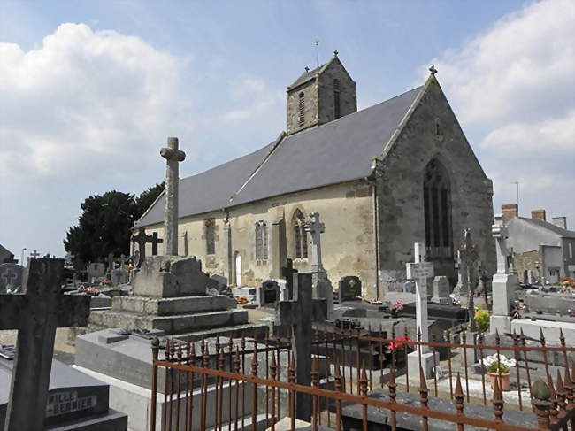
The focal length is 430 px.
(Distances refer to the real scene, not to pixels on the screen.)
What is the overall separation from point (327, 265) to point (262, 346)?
41.0ft

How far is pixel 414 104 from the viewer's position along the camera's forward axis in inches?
775

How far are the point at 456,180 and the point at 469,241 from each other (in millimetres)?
8047

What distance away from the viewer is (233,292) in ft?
62.9

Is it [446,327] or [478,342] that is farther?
[446,327]

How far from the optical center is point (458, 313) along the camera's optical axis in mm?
10703

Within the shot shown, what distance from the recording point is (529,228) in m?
33.0

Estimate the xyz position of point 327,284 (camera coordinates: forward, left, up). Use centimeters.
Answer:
(1259, -117, -200)

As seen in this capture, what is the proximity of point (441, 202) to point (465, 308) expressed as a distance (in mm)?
10417

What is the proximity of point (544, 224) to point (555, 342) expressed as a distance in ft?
97.2

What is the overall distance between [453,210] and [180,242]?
1784 cm

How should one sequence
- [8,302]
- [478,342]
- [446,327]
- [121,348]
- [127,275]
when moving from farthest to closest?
1. [127,275]
2. [446,327]
3. [478,342]
4. [121,348]
5. [8,302]

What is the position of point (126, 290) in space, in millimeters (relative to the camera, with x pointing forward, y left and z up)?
(16031, 5969, -2780)

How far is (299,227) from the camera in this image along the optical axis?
20.5 m

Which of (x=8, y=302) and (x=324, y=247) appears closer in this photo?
(x=8, y=302)

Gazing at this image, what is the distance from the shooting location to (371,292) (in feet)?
55.6

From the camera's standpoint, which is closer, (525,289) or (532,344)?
(532,344)

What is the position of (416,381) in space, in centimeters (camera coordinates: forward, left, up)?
(659, -196, -253)

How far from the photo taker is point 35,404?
118 inches

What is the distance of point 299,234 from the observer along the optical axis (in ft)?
67.6

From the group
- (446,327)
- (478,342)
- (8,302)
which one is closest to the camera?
(8,302)

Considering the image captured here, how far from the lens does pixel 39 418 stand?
3035 mm

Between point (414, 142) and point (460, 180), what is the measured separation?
3.90 metres
